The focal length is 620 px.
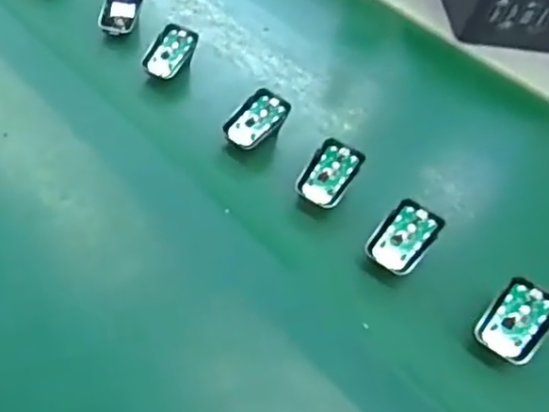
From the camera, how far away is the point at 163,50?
70.6 cm

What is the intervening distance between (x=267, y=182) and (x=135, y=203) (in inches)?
5.48

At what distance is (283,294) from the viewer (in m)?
0.571

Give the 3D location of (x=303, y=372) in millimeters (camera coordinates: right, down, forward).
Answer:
(20, 140, 535)

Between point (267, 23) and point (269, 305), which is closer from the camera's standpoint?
point (269, 305)

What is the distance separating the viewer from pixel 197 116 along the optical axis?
0.703 meters

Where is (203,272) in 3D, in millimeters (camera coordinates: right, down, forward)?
(-68, 62, 575)

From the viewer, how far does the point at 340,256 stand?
0.611 metres

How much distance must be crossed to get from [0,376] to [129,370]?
0.111 m

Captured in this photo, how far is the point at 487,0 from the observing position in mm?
794

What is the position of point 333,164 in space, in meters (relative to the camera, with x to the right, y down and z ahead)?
(0.052, -0.040, 0.641)

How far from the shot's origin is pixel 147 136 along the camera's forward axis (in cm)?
67.0

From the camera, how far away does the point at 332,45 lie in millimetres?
898

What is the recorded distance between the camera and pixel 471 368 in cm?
55.4

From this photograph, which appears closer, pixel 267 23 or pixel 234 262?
pixel 234 262

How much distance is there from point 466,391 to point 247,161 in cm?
29.3

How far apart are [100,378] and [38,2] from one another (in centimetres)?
52.8

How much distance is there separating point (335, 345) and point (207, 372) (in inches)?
4.35

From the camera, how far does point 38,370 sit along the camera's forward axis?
0.495 m

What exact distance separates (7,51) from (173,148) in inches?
9.62
